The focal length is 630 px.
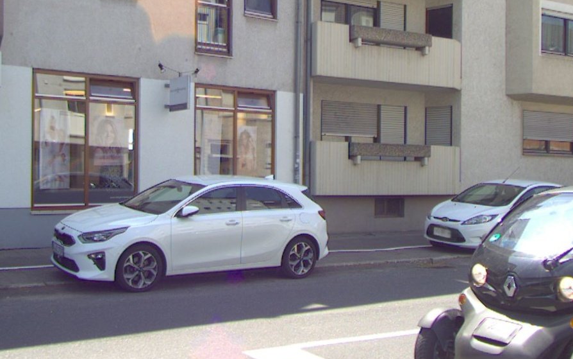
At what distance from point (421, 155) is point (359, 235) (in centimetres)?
317

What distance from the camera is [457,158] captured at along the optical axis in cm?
1820

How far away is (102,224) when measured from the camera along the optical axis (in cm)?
812

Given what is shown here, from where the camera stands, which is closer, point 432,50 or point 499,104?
point 432,50

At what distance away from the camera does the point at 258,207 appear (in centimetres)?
942

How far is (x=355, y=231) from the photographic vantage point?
15752 mm

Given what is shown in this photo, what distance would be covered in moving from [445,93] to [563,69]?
3.94 m

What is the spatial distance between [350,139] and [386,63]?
8.29 feet

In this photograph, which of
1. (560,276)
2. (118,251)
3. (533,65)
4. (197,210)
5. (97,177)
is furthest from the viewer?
(533,65)

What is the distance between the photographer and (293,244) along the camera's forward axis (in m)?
9.76

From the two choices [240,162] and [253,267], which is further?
[240,162]

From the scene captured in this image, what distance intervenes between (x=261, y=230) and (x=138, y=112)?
15.8ft

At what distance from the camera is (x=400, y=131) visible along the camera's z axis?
18.5 meters

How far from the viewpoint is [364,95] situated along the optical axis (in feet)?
58.1

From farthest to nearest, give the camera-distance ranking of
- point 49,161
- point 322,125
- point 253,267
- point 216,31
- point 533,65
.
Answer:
point 533,65
point 322,125
point 216,31
point 49,161
point 253,267

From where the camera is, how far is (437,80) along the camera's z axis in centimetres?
1729

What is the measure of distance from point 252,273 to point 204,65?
18.3 feet

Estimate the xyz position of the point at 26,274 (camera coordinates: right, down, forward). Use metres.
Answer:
(-3.75, 1.32, 8.79)

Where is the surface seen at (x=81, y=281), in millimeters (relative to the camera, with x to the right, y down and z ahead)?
(-2806, 1338, 8400)

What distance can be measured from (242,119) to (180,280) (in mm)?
8837

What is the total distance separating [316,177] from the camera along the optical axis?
601 inches

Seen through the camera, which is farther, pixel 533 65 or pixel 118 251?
pixel 533 65

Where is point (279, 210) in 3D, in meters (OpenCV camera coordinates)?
(-0.13, 0.45, 9.59)
